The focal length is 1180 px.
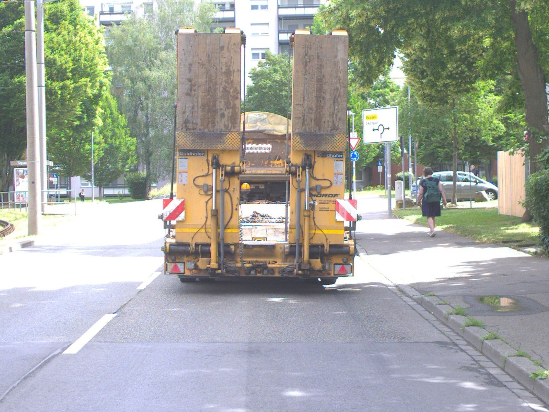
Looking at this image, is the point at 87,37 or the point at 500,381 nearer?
the point at 500,381

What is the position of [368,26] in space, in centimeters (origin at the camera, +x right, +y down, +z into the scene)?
(227, -430, 2837)

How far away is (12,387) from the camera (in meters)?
8.76

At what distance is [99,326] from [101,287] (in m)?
4.57

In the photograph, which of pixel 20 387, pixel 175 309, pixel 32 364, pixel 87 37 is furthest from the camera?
pixel 87 37

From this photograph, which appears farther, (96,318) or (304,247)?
(304,247)

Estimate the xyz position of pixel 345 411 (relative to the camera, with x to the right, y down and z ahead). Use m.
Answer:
(0.48, 1.37, 7.91)

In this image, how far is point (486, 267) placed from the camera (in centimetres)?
1936

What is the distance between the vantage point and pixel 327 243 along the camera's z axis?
15.1 metres

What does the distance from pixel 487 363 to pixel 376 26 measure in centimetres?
1909

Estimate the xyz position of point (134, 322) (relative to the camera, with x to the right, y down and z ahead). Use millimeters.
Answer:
(-1527, 1256, 12818)

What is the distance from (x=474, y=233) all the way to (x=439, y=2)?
17.8ft

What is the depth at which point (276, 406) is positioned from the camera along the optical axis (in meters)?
8.11

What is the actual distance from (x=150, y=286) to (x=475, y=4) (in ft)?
41.5

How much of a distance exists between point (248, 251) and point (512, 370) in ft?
20.3

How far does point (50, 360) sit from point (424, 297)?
6.72 meters

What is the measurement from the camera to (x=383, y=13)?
26.6 metres

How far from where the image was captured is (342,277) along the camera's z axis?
15.2 m

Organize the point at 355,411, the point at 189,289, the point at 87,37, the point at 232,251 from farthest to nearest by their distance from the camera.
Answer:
the point at 87,37 → the point at 189,289 → the point at 232,251 → the point at 355,411

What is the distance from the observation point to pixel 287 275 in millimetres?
15279

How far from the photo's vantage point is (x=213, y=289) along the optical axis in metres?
16.6

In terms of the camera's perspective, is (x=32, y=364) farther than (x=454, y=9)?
No

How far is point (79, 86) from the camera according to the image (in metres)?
62.2
